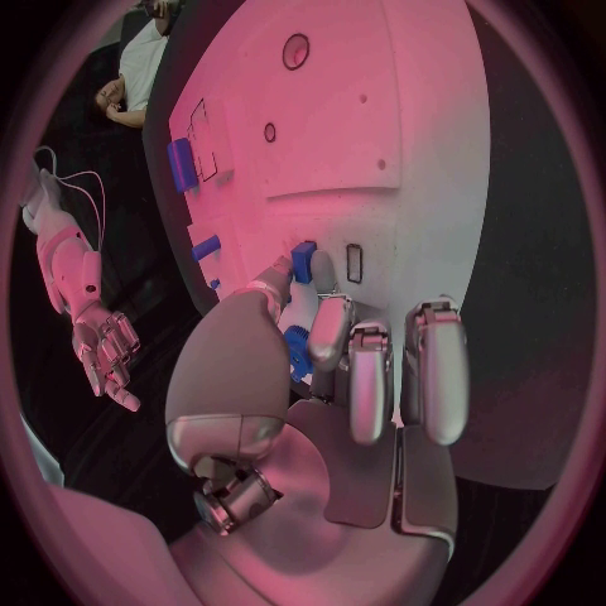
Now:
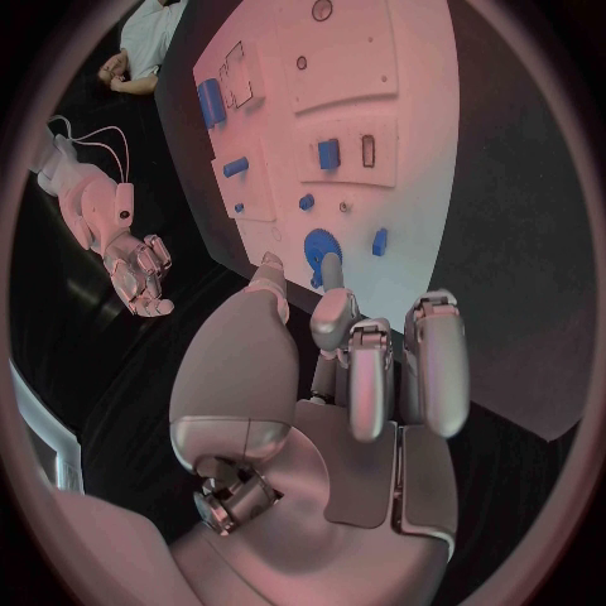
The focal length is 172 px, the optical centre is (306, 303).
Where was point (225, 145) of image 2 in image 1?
[198, 215]
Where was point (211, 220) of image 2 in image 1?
[192, 279]
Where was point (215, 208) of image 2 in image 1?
[195, 271]
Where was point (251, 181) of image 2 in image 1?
[225, 261]
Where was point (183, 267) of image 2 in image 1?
[169, 309]
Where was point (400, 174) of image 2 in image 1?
[394, 293]
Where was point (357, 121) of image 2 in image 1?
[342, 224]
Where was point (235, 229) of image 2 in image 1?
[215, 297]
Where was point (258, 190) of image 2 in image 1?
[231, 274]
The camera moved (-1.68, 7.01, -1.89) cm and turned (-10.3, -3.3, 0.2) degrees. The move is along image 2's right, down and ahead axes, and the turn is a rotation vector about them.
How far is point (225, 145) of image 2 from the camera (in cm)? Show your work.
Same point in image 1: (198, 215)
Lens distortion: too large to triangulate
Estimated depth: about 24.2 cm
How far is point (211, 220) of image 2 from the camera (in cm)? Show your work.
Same point in image 1: (192, 279)
Lens distortion: too large to triangulate
Estimated depth: about 45.1 cm
